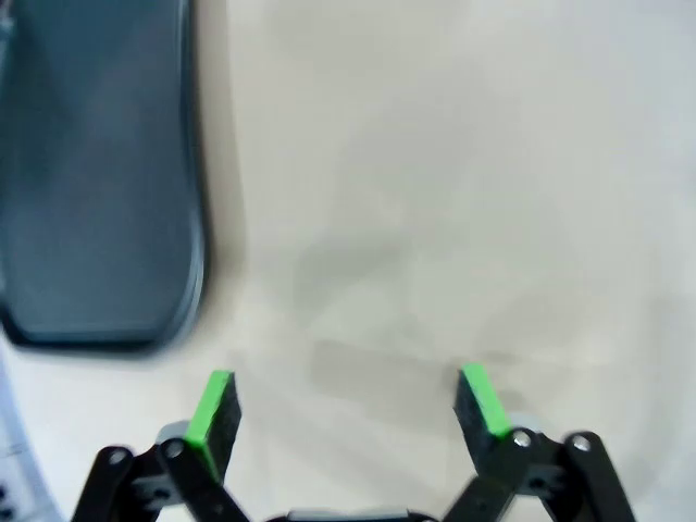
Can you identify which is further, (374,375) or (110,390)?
(110,390)

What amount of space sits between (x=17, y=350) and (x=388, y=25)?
0.34 m

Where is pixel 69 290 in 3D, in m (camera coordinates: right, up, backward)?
(-0.182, -0.015, -0.213)

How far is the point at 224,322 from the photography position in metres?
0.18

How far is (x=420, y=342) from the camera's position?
0.505 ft

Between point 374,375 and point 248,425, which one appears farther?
point 248,425

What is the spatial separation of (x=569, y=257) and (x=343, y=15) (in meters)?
0.13

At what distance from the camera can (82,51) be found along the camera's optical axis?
7.41 inches

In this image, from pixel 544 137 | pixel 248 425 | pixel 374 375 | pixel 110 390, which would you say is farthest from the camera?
pixel 110 390

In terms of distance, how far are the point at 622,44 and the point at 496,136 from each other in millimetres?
73

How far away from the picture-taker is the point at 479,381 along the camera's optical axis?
11.9cm

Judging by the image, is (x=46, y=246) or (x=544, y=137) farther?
(x=46, y=246)

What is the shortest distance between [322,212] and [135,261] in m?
0.11

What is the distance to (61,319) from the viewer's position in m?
0.22

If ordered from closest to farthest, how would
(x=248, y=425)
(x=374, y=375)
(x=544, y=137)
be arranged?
(x=544, y=137)
(x=374, y=375)
(x=248, y=425)

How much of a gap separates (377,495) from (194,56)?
0.761ft

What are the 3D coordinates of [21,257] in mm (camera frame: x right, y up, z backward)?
(-254, 9, -232)

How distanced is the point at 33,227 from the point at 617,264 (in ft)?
1.14

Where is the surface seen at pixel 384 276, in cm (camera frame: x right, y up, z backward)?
(1.5, -0.3, -15.5)

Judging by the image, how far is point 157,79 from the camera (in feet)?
0.56

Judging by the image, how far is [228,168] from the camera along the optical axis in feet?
0.55

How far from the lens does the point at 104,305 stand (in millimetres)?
201

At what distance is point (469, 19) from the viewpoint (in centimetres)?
12.9
